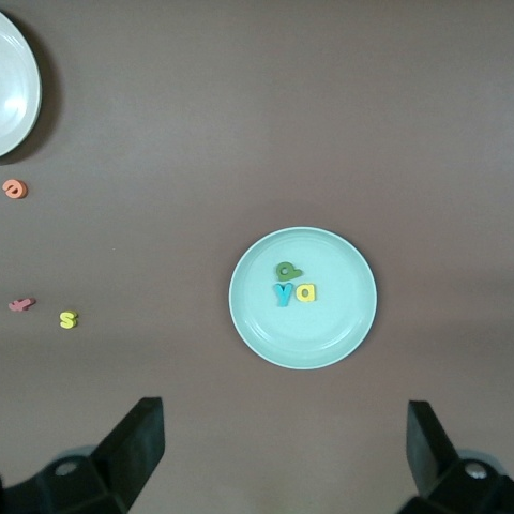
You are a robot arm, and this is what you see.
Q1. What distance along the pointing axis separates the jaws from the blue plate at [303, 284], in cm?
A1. 41 cm.

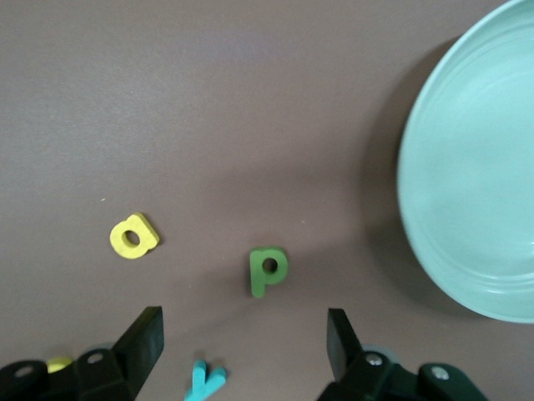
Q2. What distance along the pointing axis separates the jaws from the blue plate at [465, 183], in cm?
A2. 5 cm.

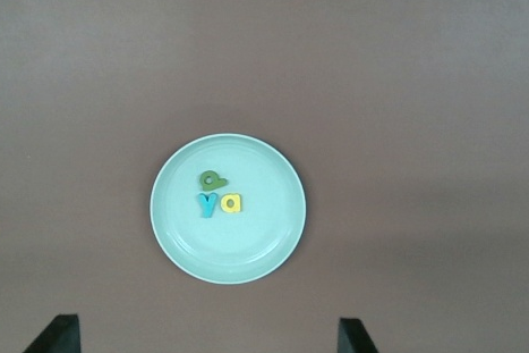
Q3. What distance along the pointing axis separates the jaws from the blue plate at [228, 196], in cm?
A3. 41 cm.

